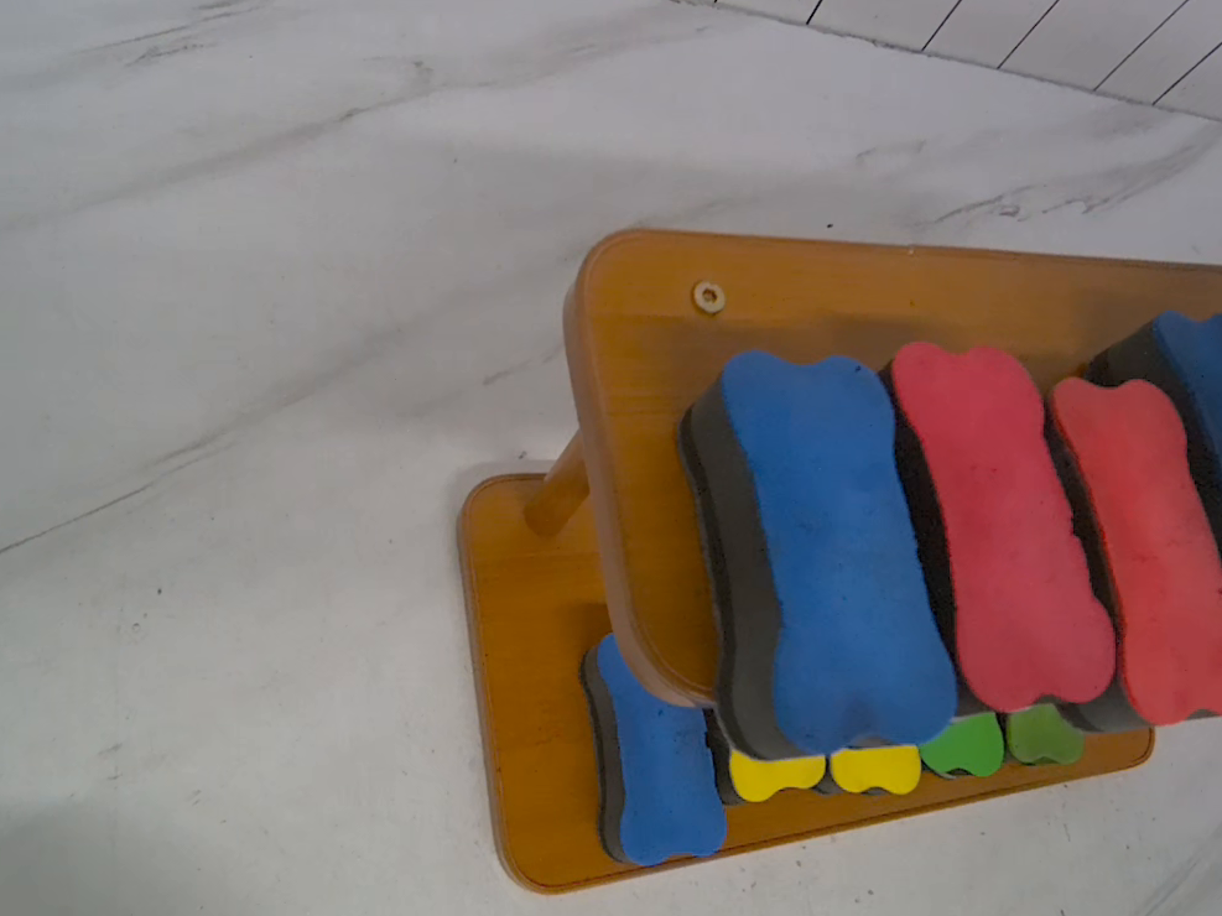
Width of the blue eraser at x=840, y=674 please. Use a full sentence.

A gripper closing on the blue eraser at x=840, y=674 needs an opening of about 3.7 centimetres.

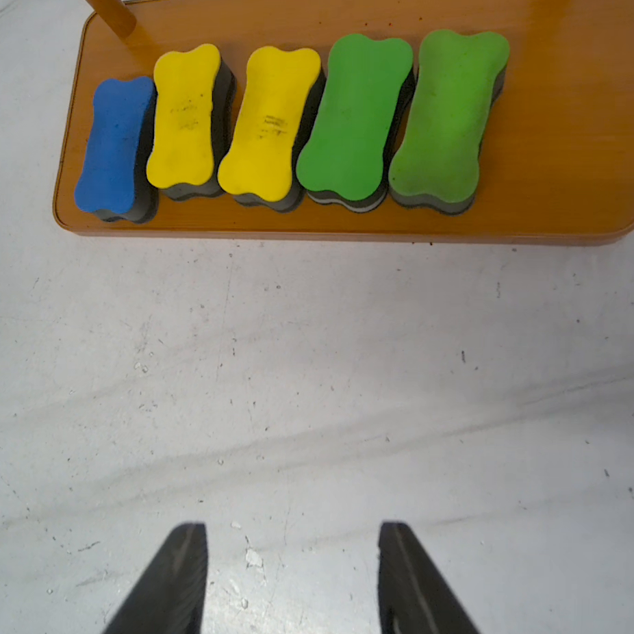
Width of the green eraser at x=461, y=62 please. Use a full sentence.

A gripper closing on the green eraser at x=461, y=62 needs an opening of about 3.1 centimetres.

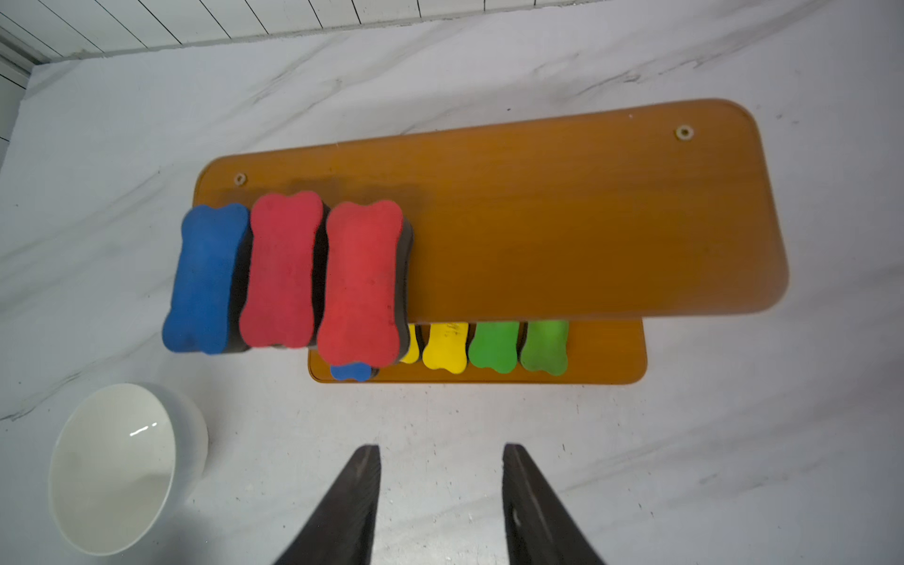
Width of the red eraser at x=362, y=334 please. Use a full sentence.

A gripper closing on the red eraser at x=362, y=334 needs an opening of about 3.7 centimetres.

